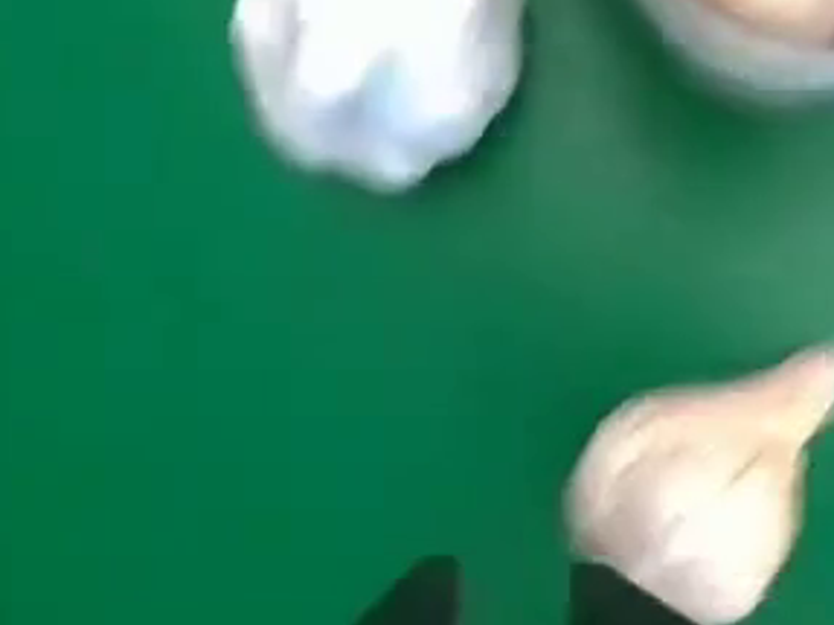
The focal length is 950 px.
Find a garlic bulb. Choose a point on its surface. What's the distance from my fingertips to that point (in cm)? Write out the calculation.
Where the fingertips would meet: at (524, 595), depth ~ 10.9 cm
Garlic bulb: at (684, 498), depth ~ 16.9 cm
Ahead = object depth - fingertip depth = 16.9 - 10.9 = 6.0 cm
Right of the fingertips ~ 3.4 cm
Down from the fingertips ~ -0.7 cm
Straight-line distance = sqrt(ahead**2 + right**2 + down**2) = sqrt(6.0**2 + 3.4**2 + (-0.7)**2) = 6.9 cm
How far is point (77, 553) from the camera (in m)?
0.250
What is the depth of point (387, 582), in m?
0.230
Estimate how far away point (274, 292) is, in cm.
22.7
